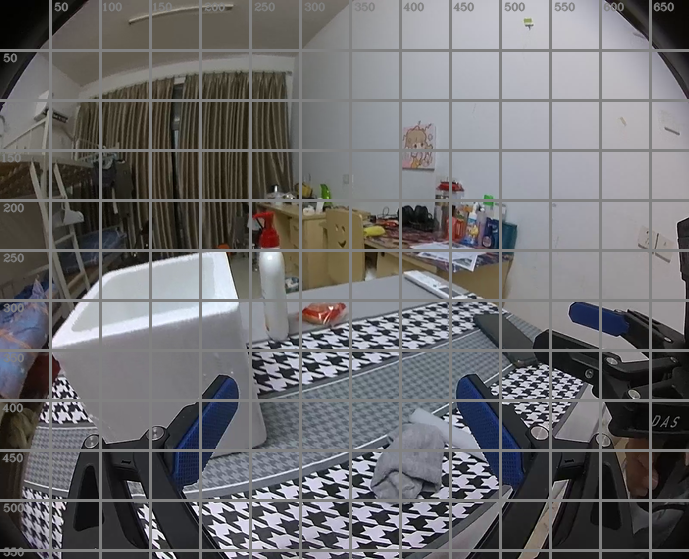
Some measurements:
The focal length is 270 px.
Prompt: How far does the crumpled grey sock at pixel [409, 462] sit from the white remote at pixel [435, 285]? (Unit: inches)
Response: Around 18.7 inches

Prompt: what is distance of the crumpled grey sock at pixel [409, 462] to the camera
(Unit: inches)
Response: Around 7.4 inches

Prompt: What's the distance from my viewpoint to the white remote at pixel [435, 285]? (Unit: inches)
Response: Around 23.7 inches

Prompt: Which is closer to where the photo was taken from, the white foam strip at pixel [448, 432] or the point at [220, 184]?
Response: The white foam strip at pixel [448, 432]

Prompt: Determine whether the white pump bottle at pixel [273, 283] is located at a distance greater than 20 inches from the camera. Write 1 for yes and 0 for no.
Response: 0

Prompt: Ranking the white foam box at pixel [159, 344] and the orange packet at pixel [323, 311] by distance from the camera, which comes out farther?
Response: The orange packet

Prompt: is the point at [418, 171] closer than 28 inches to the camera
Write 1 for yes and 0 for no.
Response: 0

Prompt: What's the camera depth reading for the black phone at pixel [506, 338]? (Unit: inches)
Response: Around 16.1 inches

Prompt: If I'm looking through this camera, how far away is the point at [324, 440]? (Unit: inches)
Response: Around 9.9 inches

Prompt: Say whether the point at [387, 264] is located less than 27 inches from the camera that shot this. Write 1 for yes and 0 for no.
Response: 0

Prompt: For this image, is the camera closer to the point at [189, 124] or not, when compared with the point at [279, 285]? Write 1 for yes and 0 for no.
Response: 0

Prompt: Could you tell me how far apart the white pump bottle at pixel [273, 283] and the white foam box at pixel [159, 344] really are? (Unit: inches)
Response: Around 9.1 inches

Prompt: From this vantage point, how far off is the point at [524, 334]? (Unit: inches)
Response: Around 16.4 inches

